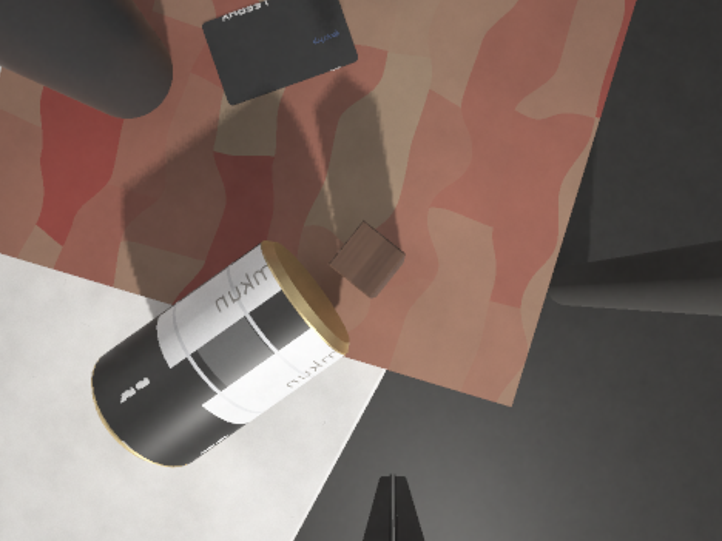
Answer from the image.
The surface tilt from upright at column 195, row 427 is 51 deg.
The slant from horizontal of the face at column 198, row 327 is 22 deg.
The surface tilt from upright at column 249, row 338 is 83 deg.
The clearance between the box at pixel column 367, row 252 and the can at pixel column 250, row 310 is 17 mm.
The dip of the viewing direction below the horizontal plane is 84 deg.
